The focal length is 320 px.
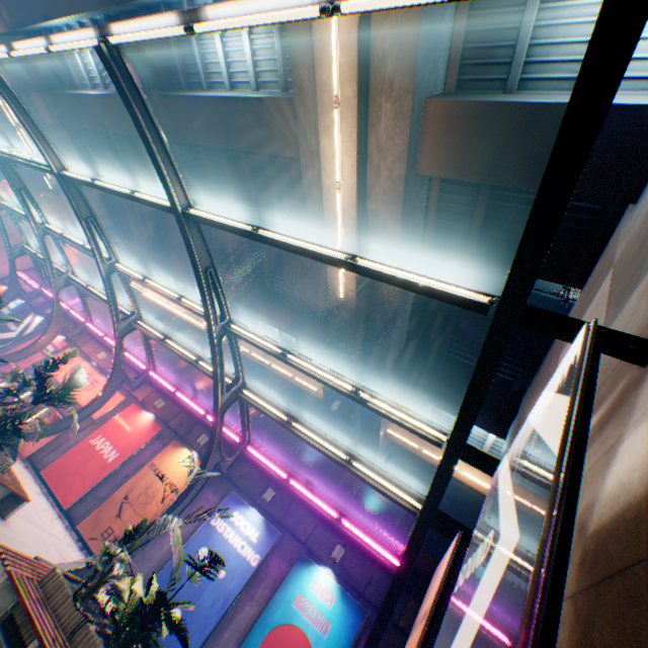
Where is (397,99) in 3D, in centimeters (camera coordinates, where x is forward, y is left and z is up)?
(930, -211, 644)

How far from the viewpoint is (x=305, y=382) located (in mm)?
24297

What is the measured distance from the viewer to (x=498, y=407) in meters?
14.5

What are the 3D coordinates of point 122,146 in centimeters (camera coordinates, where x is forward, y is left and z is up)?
(2448, 1526, 1343)

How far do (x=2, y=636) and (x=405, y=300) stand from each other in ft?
47.8

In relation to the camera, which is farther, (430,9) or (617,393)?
(430,9)

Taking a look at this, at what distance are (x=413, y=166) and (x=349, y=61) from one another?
349 cm

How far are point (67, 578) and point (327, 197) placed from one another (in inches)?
478

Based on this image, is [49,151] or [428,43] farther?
[49,151]

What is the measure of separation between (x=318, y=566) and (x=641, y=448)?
10955mm

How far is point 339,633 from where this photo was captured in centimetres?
955

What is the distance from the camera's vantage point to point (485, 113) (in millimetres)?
8953

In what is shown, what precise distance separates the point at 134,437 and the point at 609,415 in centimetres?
1691

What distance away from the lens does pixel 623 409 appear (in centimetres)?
366

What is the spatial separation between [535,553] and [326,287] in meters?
15.4

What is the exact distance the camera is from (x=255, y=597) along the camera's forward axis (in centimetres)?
1041

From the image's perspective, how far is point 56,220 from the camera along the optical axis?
2873 centimetres

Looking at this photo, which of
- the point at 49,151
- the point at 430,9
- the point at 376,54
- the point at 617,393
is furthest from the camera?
the point at 49,151

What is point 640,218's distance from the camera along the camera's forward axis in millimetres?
6891

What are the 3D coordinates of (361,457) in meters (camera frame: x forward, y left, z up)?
(23.44, -2.75, -9.63)

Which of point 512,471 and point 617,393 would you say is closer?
point 512,471

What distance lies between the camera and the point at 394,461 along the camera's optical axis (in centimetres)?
3456

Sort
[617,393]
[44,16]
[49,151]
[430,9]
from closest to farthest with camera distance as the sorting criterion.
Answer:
[617,393]
[430,9]
[49,151]
[44,16]
